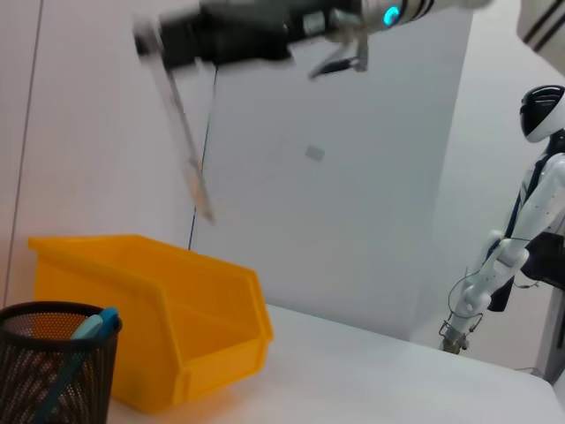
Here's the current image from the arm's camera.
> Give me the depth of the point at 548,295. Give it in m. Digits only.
2.452
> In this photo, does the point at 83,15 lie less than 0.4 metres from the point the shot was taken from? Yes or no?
no
